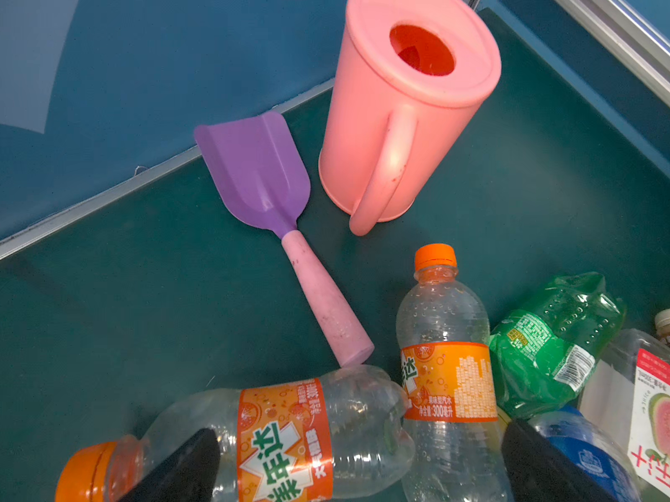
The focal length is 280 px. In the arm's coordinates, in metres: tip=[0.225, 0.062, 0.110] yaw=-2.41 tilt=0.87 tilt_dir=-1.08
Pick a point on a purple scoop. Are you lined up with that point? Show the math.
Purple scoop: pixel (259, 174)
Where the gripper would land if lowered straight down: (328, 429)
Offset right in the picture ≈ -0.051 m
Offset up in the picture ≈ 0.169 m
Picture right, in the arm's axes = (cos(yaw), sin(yaw)) = (cos(-2.41), sin(-2.41)) = (-0.744, -0.668)
Picture up, in the arm's axes = (-sin(yaw), cos(yaw)) = (0.668, -0.744)
Move = offset right × picture right + offset up × picture up = -0.051 × (-0.744, -0.668) + 0.169 × (0.668, -0.744) = (0.151, -0.092) m
Target = tip + move = (0.225, 0.062) + (0.151, -0.092) = (0.376, -0.030) m
Length of the move = √(0.151² + (-0.092)²) = 0.177 m
Lined up (within 0.02 m)? 0.177 ≥ 0.02, so no
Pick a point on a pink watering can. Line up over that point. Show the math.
Pink watering can: pixel (394, 109)
Where the gripper would land if lowered straight down: (328, 429)
Offset right in the picture ≈ 0.024 m
Offset up in the picture ≈ 0.148 m
Picture right, in the arm's axes = (cos(yaw), sin(yaw)) = (cos(-2.41), sin(-2.41)) = (-0.744, -0.668)
Picture up, in the arm's axes = (-sin(yaw), cos(yaw)) = (0.668, -0.744)
Move = offset right × picture right + offset up × picture up = 0.024 × (-0.744, -0.668) + 0.148 × (0.668, -0.744) = (0.081, -0.126) m
Target = tip + move = (0.225, 0.062) + (0.081, -0.126) = (0.306, -0.064) m
Length of the move = √(0.081² + (-0.126)²) = 0.150 m
Already lined up (within 0.02 m)? 0.150 ≥ 0.02, so no
